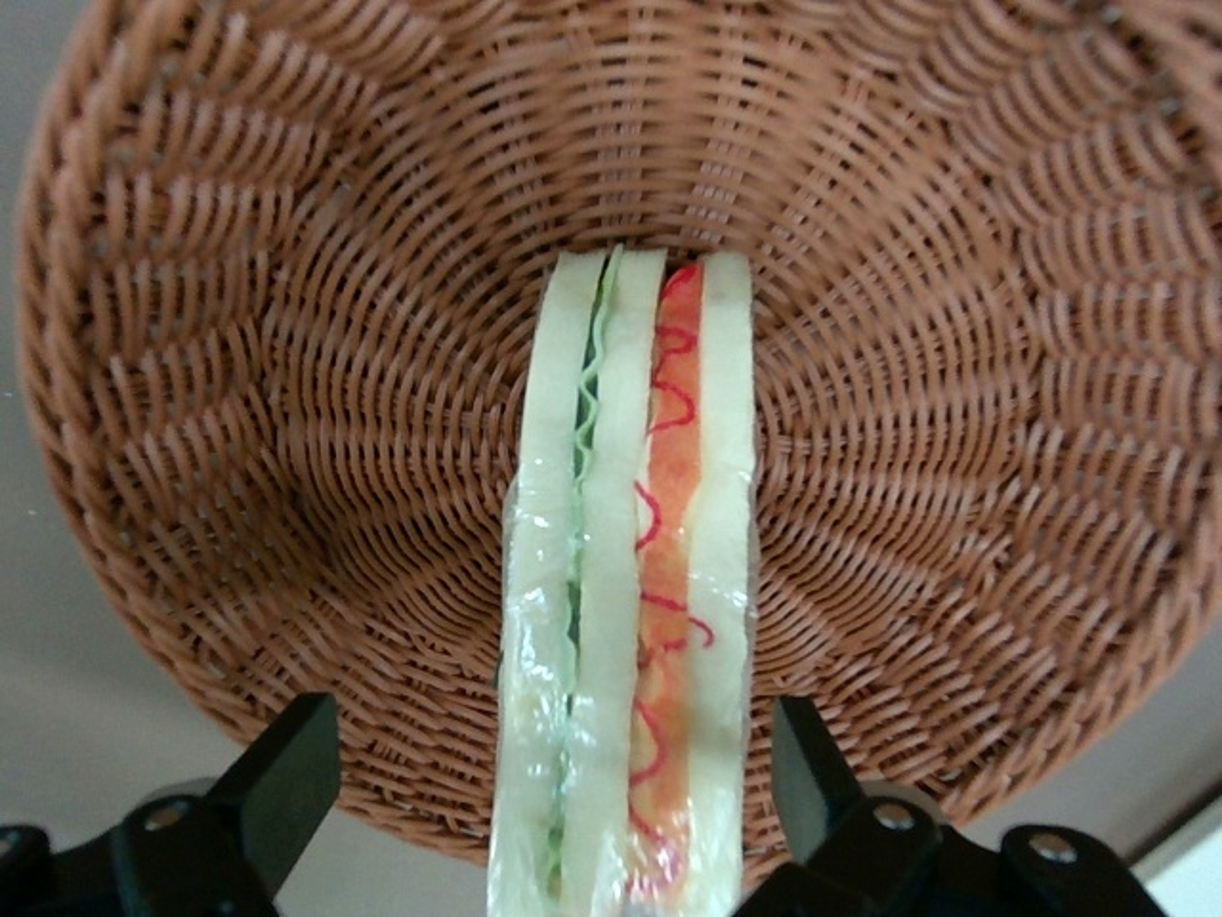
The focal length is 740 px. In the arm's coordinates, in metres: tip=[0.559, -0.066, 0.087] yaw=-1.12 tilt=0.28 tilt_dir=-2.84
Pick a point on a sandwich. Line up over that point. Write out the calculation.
Sandwich: at (631, 595)
Where the gripper would land: (561, 705)
Gap right in the picture ≈ 0.015 m
Gap up in the picture ≈ 0.031 m
Picture right, in the arm's axes = (cos(yaw), sin(yaw)) = (cos(-1.12), sin(-1.12)) = (0.436, -0.900)
Picture up, in the arm's axes = (-sin(yaw), cos(yaw)) = (0.900, 0.436)
Move = gap right × picture right + gap up × picture up = 0.015 × (0.436, -0.900) + 0.031 × (0.900, 0.436) = (0.034, 0.000) m
Goal = tip + move = (0.559, -0.066) + (0.034, 0.000) = (0.593, -0.066) m
Distance to move = √(0.034² + 0.000²) = 0.034 m
Lined up before the move (within 0.02 m)? 0.034 ≥ 0.02, so no
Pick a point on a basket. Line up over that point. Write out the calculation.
Basket: at (287, 383)
Where the gripper would land: (561, 705)
Gap right in the picture ≈ -0.086 m
Gap up in the picture ≈ 0.049 m
Picture right, in the arm's axes = (cos(yaw), sin(yaw)) = (cos(-1.12), sin(-1.12)) = (0.436, -0.900)
Picture up, in the arm's axes = (-sin(yaw), cos(yaw)) = (0.900, 0.436)
Move = gap right × picture right + gap up × picture up = -0.086 × (0.436, -0.900) + 0.049 × (0.900, 0.436) = (0.007, 0.099) m
Goal = tip + move = (0.559, -0.066) + (0.007, 0.099) = (0.566, 0.033) m
Distance to move = √(0.007² + 0.099²) = 0.099 m
Lined up before the move (within 0.02 m)? 0.099 ≥ 0.02, so no
